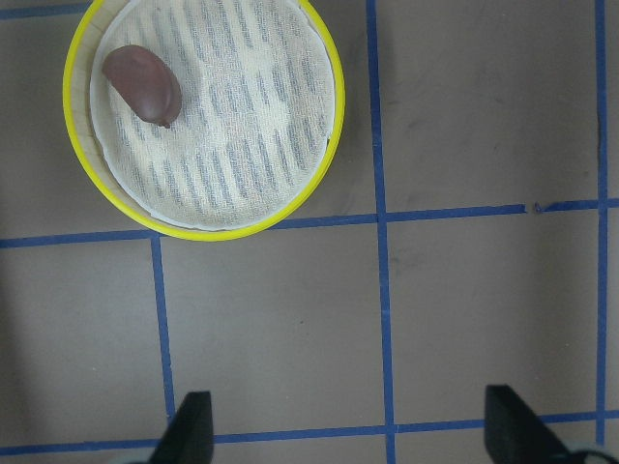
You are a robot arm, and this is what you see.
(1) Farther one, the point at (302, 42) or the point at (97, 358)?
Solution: The point at (97, 358)
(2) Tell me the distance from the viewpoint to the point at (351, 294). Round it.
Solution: 49 cm
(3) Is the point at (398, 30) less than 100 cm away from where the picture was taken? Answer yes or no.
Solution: Yes
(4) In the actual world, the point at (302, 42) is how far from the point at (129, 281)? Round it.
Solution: 31 cm
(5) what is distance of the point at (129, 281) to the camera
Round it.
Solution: 49 cm
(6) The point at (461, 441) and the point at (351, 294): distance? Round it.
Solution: 21 cm
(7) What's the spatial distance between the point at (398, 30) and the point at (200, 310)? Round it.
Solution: 36 cm
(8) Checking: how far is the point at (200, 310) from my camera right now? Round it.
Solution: 49 cm
